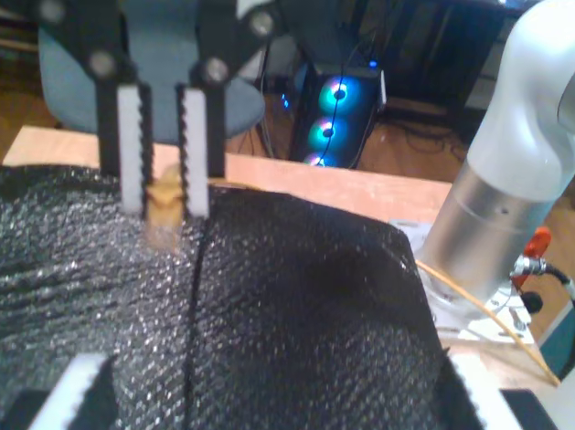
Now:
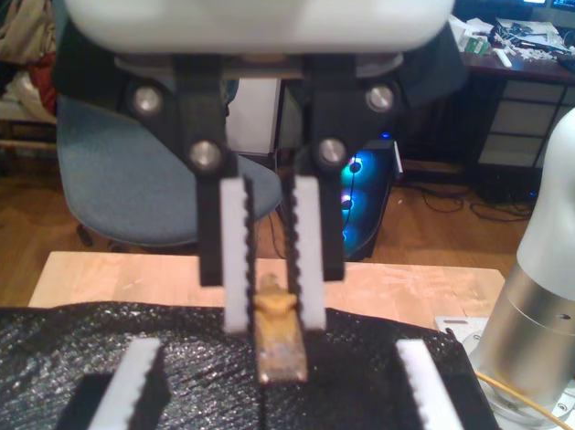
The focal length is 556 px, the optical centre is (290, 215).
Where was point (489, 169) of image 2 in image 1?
[475, 113]
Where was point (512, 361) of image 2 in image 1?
[451, 254]
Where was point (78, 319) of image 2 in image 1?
[41, 175]
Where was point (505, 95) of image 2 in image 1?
[499, 37]
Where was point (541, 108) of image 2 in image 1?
hidden
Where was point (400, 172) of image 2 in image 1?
[384, 103]
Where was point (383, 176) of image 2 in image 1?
[367, 106]
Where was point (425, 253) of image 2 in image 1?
hidden
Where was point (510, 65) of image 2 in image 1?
[504, 1]
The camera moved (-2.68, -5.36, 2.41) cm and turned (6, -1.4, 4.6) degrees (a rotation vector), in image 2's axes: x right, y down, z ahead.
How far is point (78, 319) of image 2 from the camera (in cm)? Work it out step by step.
In image 1: (41, 175)
Lens distortion: small
Without the rotation = (41, 175) rotated by (-6, 1.4, -4.6) degrees = (57, 253)
Parallax in y = 253 - 319 = -66 px
Pixels from centre = 253 - 215 = 38 px
Depth = (focal length · move down - pixels from centre · move ahead) / parallax = (556 · (-5.36) - 38 · 2.41) / (-66) = (-2980.16 - 91.58) / (-66) = -3071.74 / (-66) = 46.5 cm
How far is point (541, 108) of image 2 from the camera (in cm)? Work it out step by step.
In image 1: hidden, so can't triangulate
Estimated depth ≈ 228.3 cm
